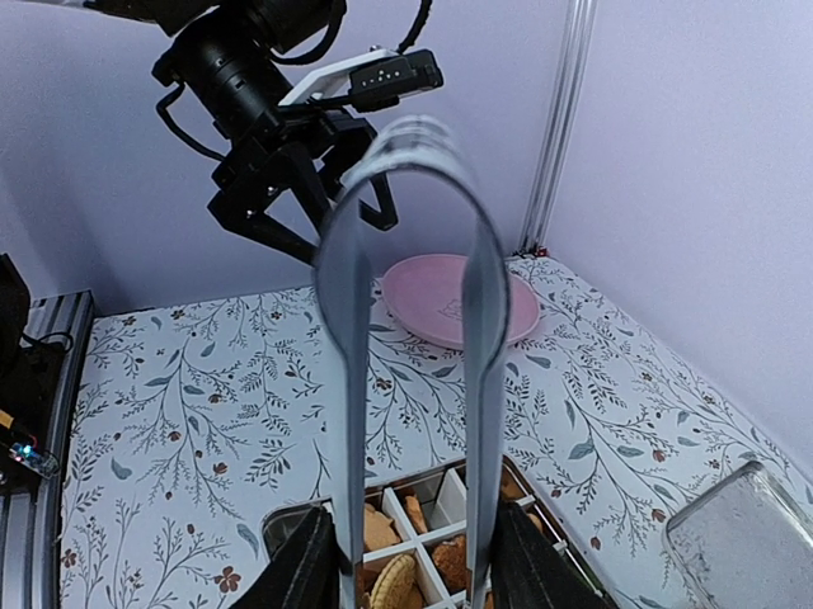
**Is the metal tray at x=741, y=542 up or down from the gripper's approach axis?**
down

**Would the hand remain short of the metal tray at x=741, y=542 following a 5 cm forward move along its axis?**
yes

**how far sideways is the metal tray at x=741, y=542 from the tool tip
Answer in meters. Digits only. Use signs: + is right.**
0.306

